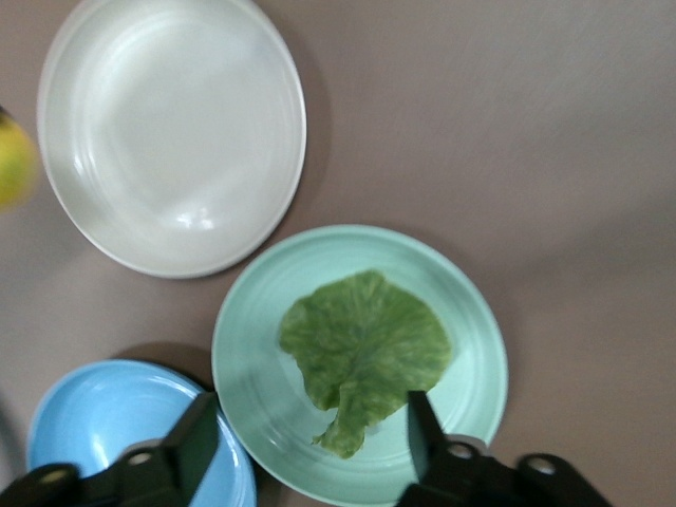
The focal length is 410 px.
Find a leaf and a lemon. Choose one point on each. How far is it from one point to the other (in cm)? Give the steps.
Leaf: pixel (367, 343), depth ≈ 27.7 cm
Lemon: pixel (17, 148), depth ≈ 27.7 cm
Difference in the image plane ≈ 27.4 cm
Depth difference = 27.7 − 27.7 = 0.0 cm
Straight-line distance = √(difference in the image plane² + depth difference²) = √(27.4² + 0.0²) = 27.4 cm
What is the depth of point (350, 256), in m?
0.275
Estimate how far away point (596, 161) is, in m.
0.244
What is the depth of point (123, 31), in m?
0.298
